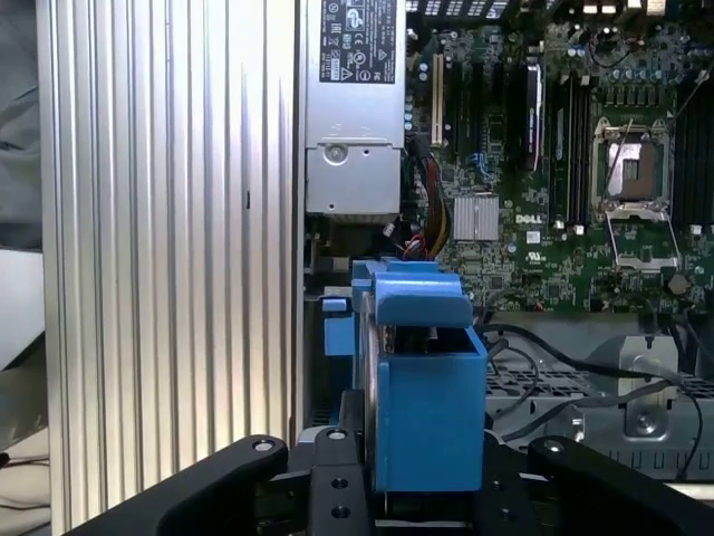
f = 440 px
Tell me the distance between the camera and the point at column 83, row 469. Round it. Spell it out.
Forty-seven centimetres

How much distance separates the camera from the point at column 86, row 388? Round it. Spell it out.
Forty-six centimetres

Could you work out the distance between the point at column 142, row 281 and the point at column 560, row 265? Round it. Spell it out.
Forty-three centimetres

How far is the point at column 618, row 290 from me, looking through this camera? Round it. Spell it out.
Forty-three centimetres

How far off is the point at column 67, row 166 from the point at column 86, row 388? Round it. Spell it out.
Twenty-three centimetres

